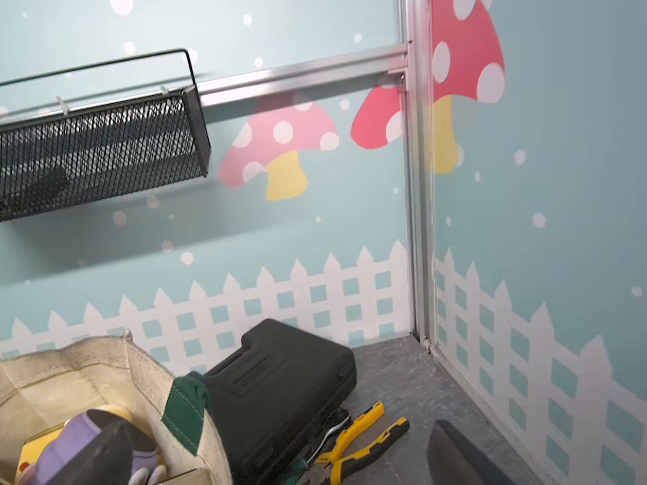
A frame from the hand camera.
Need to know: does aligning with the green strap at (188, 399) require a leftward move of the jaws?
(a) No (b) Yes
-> b
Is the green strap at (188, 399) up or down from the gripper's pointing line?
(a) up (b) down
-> b
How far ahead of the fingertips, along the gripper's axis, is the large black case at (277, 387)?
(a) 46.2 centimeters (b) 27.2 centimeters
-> b
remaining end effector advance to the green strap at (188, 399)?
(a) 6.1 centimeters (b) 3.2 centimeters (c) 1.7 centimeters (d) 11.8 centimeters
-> d
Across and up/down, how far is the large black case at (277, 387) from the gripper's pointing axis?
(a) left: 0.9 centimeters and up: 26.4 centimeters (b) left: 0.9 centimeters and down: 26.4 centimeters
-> b
